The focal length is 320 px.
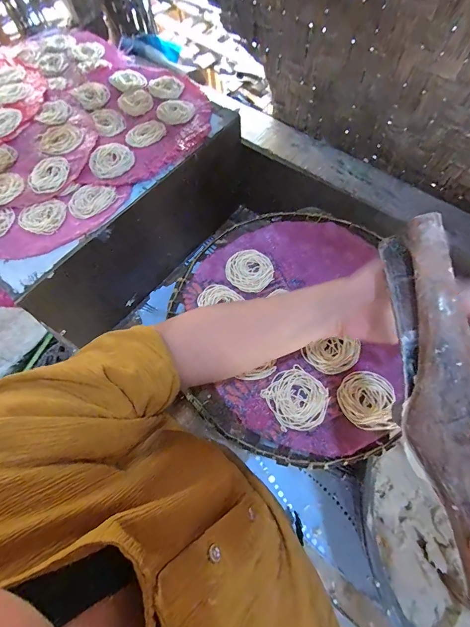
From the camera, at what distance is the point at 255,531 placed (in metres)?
0.283

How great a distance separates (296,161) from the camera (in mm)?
751

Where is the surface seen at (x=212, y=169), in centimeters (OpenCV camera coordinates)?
(-4.5, -28.4, 62.6)

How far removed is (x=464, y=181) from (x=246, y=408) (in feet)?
2.085

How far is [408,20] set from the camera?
0.505 meters

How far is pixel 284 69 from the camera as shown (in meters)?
0.719

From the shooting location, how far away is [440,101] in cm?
55.7

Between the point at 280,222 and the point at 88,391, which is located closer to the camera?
the point at 88,391

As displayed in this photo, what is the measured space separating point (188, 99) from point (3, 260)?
46.2 cm

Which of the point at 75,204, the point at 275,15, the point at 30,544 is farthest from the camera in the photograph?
the point at 275,15

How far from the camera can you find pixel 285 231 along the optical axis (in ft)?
1.746

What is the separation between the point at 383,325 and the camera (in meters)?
0.305

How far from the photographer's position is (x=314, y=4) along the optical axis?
0.584m

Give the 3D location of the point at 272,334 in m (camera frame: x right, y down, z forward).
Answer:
(0.038, 0.021, 0.320)

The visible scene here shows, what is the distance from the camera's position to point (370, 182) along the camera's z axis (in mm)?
719

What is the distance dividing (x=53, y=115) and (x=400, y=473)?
35.45 inches

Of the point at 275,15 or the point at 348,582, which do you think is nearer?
the point at 348,582

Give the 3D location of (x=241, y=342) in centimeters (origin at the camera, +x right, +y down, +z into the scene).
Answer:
(0.6, 3.0, 32.2)

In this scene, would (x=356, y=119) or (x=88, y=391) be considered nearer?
(x=88, y=391)

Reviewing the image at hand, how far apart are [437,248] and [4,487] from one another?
32.8 cm

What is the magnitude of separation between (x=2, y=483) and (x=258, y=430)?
27.5 centimetres

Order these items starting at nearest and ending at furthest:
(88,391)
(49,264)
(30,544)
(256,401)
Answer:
1. (30,544)
2. (88,391)
3. (256,401)
4. (49,264)

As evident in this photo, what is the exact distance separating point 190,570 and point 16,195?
1.939ft
